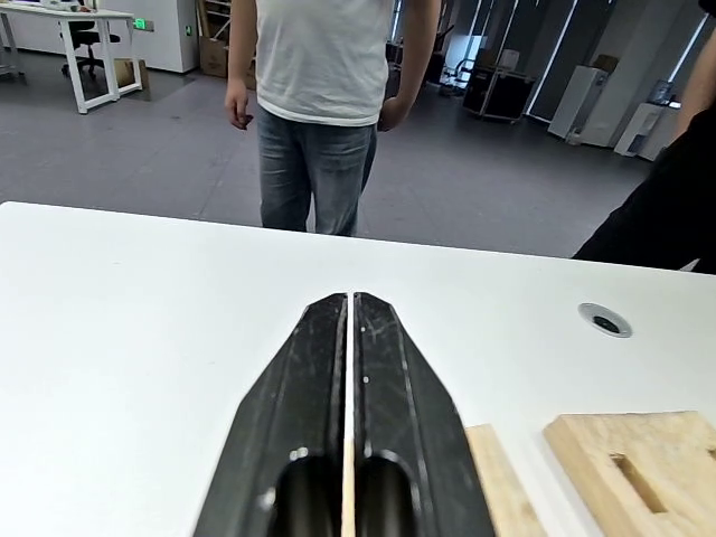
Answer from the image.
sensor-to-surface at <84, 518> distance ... 0.165 metres.
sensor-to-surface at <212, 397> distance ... 0.225 metres.
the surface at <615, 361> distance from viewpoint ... 0.326 metres.
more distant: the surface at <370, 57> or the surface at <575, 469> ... The surface at <370, 57>.
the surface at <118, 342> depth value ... 0.244 metres.
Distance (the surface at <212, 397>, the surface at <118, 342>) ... 0.084 metres.
